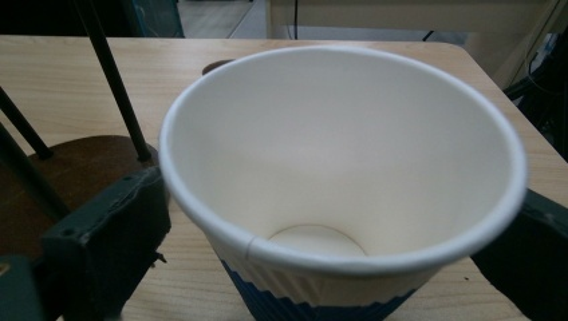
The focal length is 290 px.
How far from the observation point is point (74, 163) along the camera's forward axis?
0.175 meters

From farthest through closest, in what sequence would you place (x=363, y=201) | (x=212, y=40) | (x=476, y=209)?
(x=212, y=40) > (x=363, y=201) > (x=476, y=209)

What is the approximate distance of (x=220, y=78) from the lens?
0.084 m

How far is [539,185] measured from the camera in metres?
0.172

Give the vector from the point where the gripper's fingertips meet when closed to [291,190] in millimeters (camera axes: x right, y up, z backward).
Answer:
(-5, -7, -16)

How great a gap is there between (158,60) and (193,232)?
0.235 meters

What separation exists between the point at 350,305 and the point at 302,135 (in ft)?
0.231

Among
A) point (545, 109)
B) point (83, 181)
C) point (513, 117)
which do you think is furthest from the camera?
point (545, 109)

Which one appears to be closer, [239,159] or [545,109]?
[239,159]

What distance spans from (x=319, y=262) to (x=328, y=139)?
80 mm

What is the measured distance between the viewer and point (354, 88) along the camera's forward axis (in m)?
0.099

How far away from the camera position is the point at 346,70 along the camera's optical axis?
9.7 centimetres

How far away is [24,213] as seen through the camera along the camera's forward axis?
148 millimetres

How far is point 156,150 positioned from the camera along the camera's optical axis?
7.22 inches

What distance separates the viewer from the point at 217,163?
0.091 m

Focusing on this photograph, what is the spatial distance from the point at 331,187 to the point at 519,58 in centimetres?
169.8

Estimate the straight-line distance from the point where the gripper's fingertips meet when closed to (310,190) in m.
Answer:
0.020

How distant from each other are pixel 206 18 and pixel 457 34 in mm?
2020

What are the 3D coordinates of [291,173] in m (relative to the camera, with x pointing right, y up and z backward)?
(0.003, -0.005, -0.122)

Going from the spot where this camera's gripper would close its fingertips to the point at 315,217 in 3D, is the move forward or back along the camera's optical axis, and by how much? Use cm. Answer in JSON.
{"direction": "forward", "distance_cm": 3.1}

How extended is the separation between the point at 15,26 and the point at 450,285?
1.557 m

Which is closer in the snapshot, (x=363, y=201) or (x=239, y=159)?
(x=239, y=159)

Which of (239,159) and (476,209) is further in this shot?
(239,159)

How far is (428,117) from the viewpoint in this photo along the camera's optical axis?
0.285 ft

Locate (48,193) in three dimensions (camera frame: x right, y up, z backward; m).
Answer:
(-0.085, -0.012, -0.105)

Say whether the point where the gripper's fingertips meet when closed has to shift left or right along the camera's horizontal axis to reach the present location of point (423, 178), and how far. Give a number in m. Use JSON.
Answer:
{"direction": "right", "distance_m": 0.035}

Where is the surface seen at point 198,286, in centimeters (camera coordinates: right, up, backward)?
(-3.8, -5.7, -13.0)
